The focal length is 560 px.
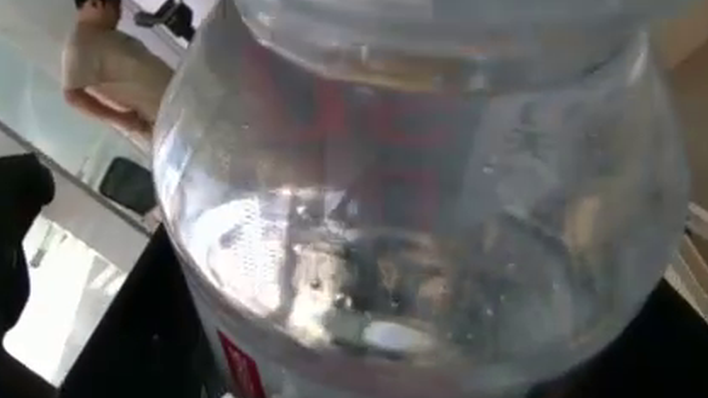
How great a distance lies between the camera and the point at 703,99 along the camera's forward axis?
2.707 ft

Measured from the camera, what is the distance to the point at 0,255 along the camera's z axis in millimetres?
205

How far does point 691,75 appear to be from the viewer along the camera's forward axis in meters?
0.867

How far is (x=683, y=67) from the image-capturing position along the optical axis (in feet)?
2.822
